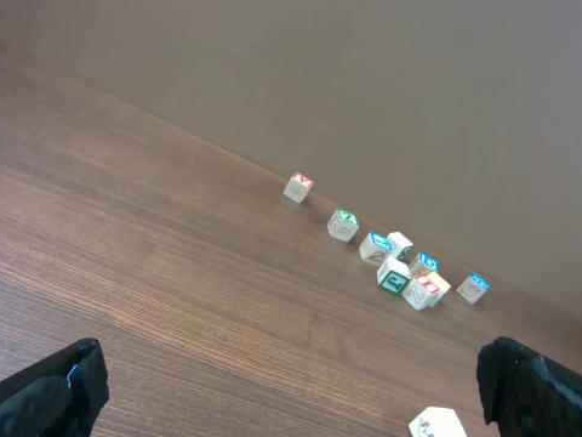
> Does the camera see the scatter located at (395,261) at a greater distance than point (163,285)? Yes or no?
Yes
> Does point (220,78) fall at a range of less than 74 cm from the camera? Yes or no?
Yes
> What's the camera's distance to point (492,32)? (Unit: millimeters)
Around 508 mm.
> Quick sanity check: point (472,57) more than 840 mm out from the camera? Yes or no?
No
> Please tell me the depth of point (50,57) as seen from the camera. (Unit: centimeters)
56.7 cm from the camera.
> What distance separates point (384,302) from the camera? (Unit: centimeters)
I'd say 46.5 cm.
